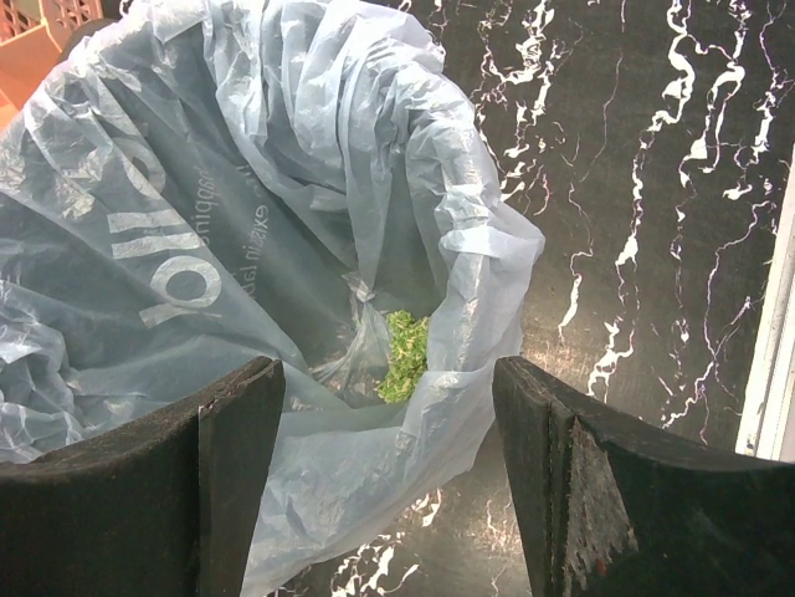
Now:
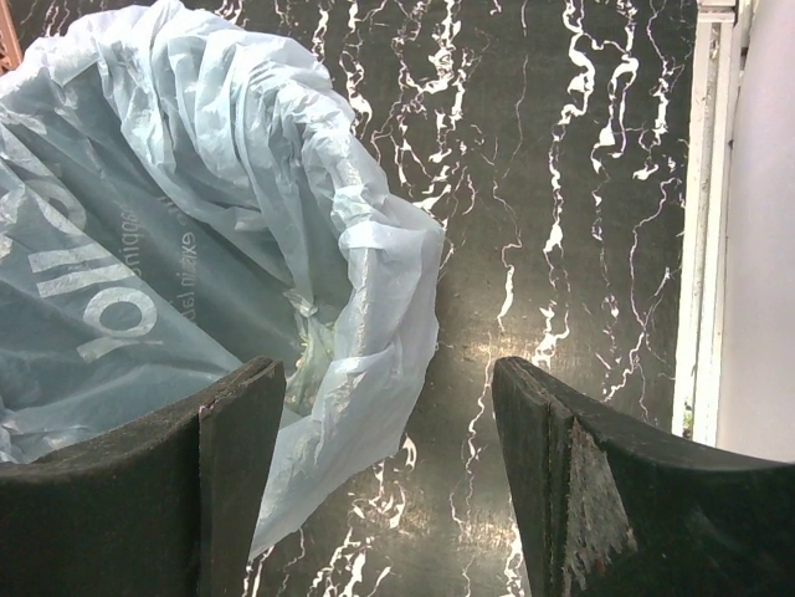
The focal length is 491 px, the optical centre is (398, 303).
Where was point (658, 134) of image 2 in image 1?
[757, 153]
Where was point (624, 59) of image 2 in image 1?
[729, 66]
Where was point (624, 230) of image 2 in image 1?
[705, 251]
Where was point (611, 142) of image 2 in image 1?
[703, 155]
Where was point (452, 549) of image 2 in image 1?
[484, 556]
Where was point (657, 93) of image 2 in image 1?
[762, 108]
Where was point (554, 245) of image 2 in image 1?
[628, 258]
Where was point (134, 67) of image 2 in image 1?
[241, 31]
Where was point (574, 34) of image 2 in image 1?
[677, 34]
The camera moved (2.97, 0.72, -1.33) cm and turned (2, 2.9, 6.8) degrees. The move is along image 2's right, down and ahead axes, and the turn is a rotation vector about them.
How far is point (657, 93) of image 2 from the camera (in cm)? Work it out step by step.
In image 1: (762, 108)
Lens distortion: small
Corrected for the turn = (762, 108) rotated by (-2, -2.9, -6.8) degrees = (697, 96)
Shift in x = 697 − 657 = 40 px
Pixels from centre = 697 − 398 = 299 px
Depth = (focal length × move right − pixels from centre × move ahead) ÷ shift = (491 × 2.97 − 299 × (-1.33)) ÷ 40 = (1458.27 − (-397.67)) ÷ 40 = 1855.94 ÷ 40 = 46.4 cm
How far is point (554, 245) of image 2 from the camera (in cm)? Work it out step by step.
In image 1: (628, 258)
Lens distortion: small
Corrected for the turn = (628, 258) rotated by (-2, -2.9, -6.8) degrees = (592, 251)
Shift in x = 592 − 554 = 38 px
Pixels from centre = 592 − 398 = 194 px
Depth = (focal length × move right − pixels from centre × move ahead) ÷ shift = (491 × 2.97 − 194 × (-1.33)) ÷ 38 = (1458.27 − (-258.02)) ÷ 38 = 1716.29 ÷ 38 = 45.2 cm
